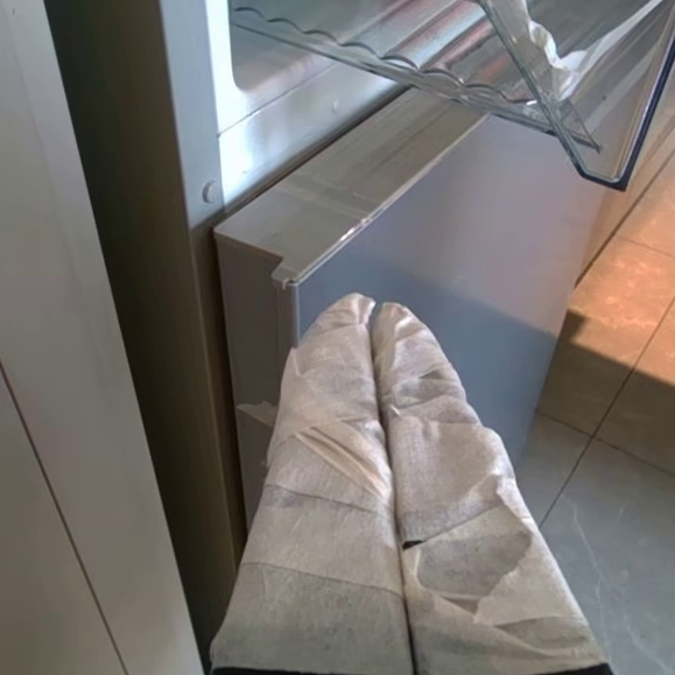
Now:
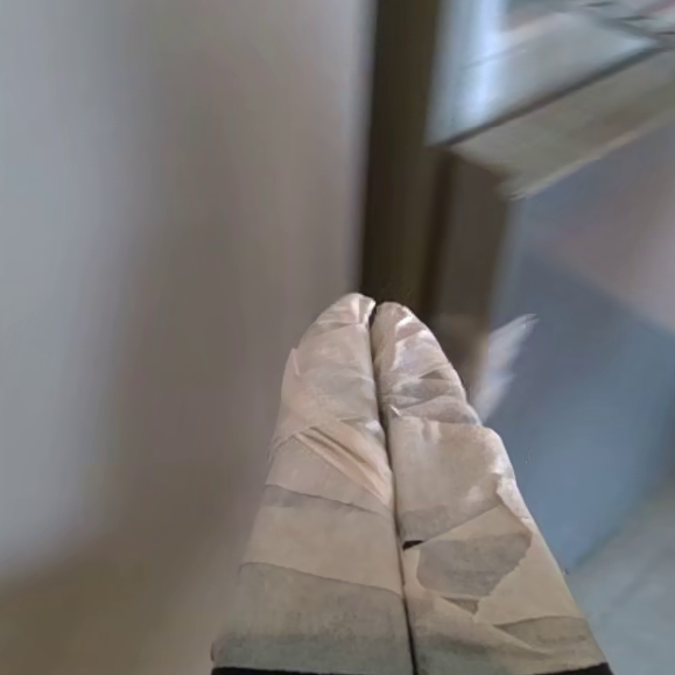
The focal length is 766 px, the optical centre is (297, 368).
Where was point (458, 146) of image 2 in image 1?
[225, 222]
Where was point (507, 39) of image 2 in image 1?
[253, 95]
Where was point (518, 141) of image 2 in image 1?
[289, 207]
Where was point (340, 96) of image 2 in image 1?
[59, 198]
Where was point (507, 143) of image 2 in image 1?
[274, 215]
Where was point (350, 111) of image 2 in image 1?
[77, 211]
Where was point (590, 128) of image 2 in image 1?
[363, 181]
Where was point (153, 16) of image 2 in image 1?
out of view
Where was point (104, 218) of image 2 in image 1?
out of view
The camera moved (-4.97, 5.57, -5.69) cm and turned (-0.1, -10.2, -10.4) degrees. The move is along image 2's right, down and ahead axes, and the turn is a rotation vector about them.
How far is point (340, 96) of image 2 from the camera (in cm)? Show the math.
Same point in image 1: (59, 198)
Lens distortion: small
Without the rotation = (59, 198) rotated by (0.1, 10.2, 10.4) degrees = (234, 176)
Shift in x = 234 - 340 = -106 px
Pixels from centre = 234 - 297 = -63 px
Depth = (focal length × move right - pixels from centre × move ahead) / shift = (766 × (-4.97) - (-63) × (-5.69)) / (-106) = (-3807.02 - 358.47) / (-106) = -4165.49 / (-106) = 39.3 cm
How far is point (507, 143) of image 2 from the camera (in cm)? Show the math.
Same point in image 1: (274, 215)
Lens distortion: small
Without the rotation = (274, 215) rotated by (0.1, 10.2, 10.4) degrees = (439, 222)
Shift in y = 222 - 143 = 79 px
Pixels from centre = 222 - 368 = -146 px
Depth = (focal length × move down - pixels from centre × move ahead) / shift = (766 × 5.57 - (-146) × (-5.69)) / 79 = (4266.62 - 830.74) / 79 = 3435.88 / 79 = 43.5 cm
